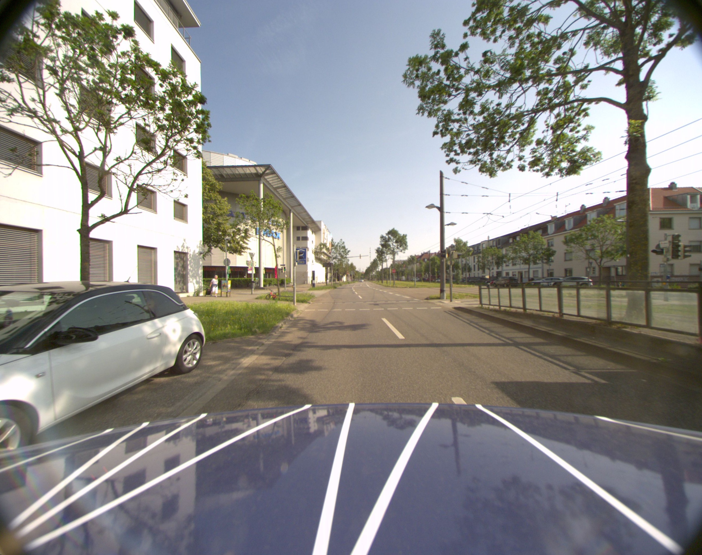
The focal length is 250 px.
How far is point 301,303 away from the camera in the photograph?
656 inches

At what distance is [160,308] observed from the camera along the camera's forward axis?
3.72 meters

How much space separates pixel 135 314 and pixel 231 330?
404 cm

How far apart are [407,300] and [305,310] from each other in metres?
7.69

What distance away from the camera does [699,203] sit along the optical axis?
33.0m

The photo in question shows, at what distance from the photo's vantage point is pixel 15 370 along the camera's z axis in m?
2.00

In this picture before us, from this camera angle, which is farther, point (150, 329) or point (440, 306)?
point (440, 306)

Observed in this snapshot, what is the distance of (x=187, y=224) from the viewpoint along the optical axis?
17.8 metres

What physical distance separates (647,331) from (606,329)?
2.90 feet

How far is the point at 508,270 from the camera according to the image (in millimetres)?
63094

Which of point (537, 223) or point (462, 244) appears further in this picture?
point (537, 223)

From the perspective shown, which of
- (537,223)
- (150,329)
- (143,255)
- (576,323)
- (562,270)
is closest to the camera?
(150,329)

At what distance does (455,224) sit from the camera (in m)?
16.1

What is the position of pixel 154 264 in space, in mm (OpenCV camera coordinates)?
(-12150, -941, 15123)

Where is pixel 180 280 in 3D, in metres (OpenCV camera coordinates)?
(-12.44, -0.01, 17.84)

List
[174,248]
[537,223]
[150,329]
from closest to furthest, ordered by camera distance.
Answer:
[150,329] → [174,248] → [537,223]

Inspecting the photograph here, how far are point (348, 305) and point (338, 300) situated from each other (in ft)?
13.3

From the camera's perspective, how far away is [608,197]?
41.7 m

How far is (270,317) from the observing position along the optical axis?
8668mm

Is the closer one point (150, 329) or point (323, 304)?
point (150, 329)

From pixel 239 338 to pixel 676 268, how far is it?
171ft

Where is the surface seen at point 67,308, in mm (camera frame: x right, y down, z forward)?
(-2938, 294, 2542)

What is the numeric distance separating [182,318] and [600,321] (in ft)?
27.6
